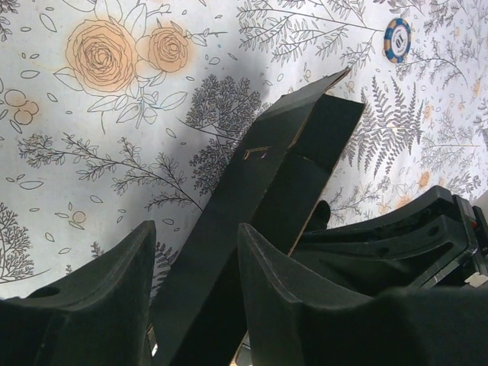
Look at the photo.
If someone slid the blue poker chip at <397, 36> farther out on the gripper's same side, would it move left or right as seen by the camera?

right

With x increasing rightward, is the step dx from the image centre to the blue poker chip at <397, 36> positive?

yes

